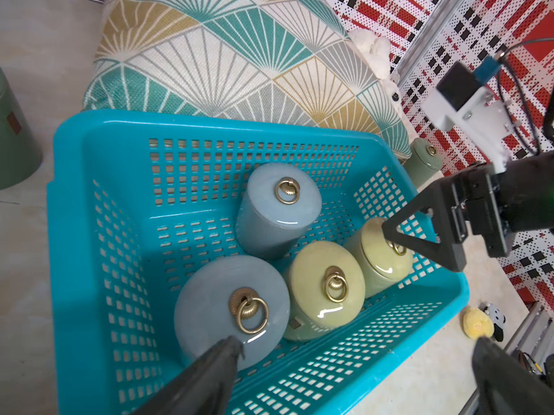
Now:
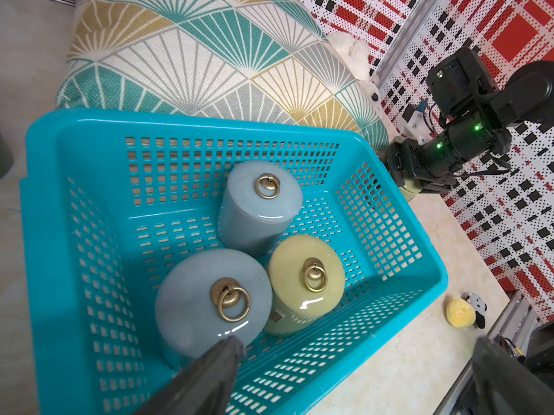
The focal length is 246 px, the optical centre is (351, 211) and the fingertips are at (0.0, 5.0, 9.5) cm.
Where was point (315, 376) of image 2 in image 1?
[332, 393]
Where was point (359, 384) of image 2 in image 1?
[373, 396]
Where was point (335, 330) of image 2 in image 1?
[350, 339]
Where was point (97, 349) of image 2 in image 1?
[115, 340]
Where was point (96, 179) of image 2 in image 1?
[119, 180]
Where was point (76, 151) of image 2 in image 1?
[102, 152]
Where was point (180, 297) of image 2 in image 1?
[199, 304]
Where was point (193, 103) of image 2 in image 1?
[215, 105]
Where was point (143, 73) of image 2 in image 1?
[167, 74]
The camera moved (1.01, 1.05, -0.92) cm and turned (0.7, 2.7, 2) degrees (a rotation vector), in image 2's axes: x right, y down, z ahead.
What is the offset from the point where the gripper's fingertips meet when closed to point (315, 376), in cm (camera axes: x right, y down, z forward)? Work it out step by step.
In image 1: (332, 393)
Lens distortion: small
Corrected for the turn = (332, 393) rotated by (-0.7, -2.7, -2) degrees = (327, 399)
Disparity in y = 399 - 376 = 23 px
Pixels from centre = 399 - 211 = 188 px
Depth = (focal length × move down - pixels from centre × move ahead) / disparity = (246 × 1.05 - 188 × (-0.92)) / 23 = (258.3 - (-172.96)) / 23 = 431.26 / 23 = 18.8 cm
Right of the camera ≈ -2.8 cm
Down from the camera ≈ 11.9 cm
Offset = (right, down, depth) - fingertips = (-2.8, 11.9, 18.8) - (0.0, 5.0, 9.5) = (-2.8, 6.9, 9.3) cm
Between the fingers? no
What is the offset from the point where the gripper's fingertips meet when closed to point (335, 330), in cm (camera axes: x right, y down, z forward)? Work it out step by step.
In image 1: (350, 339)
Lens distortion: small
Corrected for the turn = (350, 339) rotated by (-0.7, -2.7, -2) degrees = (343, 343)
Disparity in y = 343 - 330 = 13 px
Pixels from centre = 343 - 211 = 132 px
Depth = (focal length × move down - pixels from centre × move ahead) / disparity = (246 × 1.05 - 132 × (-0.92)) / 13 = (258.3 - (-121.44)) / 13 = 379.74 / 13 = 29.2 cm
Right of the camera ≈ -1.9 cm
Down from the camera ≈ 13.2 cm
Offset = (right, down, depth) - fingertips = (-1.9, 13.2, 29.2) - (0.0, 5.0, 9.5) = (-1.9, 8.2, 19.7) cm
Between the fingers? no
